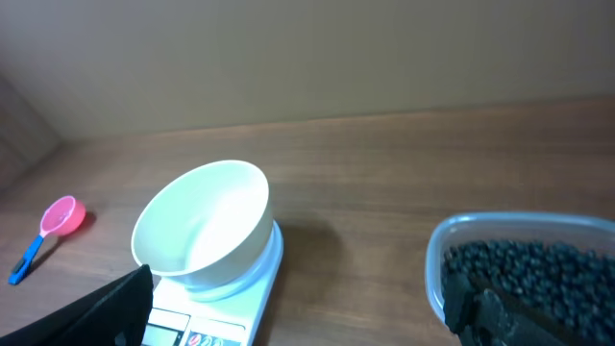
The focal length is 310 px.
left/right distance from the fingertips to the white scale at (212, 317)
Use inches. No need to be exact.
4 in left
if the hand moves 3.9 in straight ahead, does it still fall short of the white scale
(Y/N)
Y
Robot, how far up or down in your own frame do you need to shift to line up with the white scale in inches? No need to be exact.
9 in down
